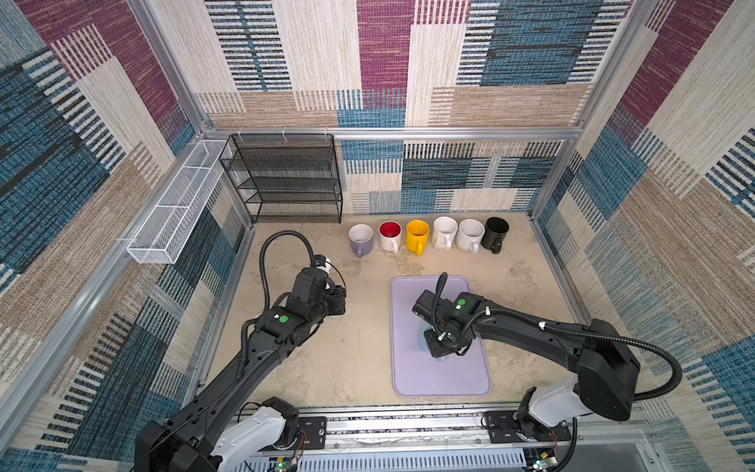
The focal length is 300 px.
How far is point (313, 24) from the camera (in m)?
0.742
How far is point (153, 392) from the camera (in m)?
0.744
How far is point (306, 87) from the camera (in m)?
0.859
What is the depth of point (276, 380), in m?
0.832
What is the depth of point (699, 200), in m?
0.616
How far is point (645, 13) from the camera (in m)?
0.723
